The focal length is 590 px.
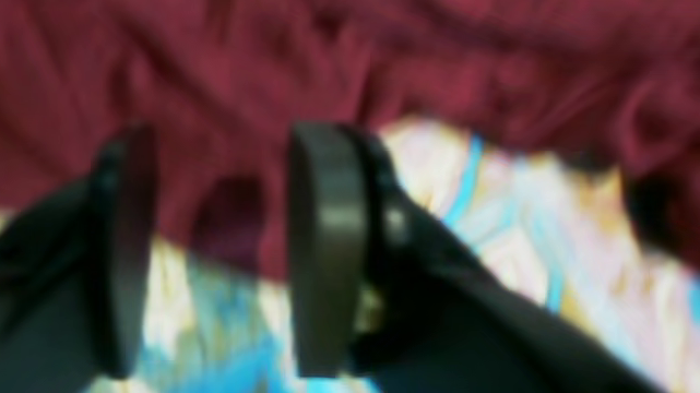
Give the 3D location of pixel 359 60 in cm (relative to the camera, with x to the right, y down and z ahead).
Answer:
(0.2, -4.6, 20.5)

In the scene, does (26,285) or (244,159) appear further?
(244,159)

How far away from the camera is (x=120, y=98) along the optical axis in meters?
0.189

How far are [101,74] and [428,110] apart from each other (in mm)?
111

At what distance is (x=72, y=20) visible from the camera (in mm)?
189

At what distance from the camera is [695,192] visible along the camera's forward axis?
0.700 ft

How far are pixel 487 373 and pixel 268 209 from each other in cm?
12.7

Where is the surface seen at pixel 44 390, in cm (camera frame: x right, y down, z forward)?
(-4.4, 2.8, 7.9)

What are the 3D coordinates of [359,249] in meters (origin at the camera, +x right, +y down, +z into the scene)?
(0.001, 0.008, 0.092)

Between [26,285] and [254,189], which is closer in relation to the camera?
[26,285]

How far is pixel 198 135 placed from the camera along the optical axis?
19.2 cm

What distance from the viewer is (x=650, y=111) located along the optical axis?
219 mm

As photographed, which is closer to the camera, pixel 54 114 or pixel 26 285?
pixel 26 285

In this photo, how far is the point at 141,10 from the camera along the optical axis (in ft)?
0.636

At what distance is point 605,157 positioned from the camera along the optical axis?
21.6cm

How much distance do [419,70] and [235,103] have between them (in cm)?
6.3

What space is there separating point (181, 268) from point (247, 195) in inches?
1.25

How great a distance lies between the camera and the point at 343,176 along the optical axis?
95mm

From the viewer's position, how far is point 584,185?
214mm

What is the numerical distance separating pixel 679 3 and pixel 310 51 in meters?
0.125

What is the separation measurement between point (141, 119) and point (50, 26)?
46mm
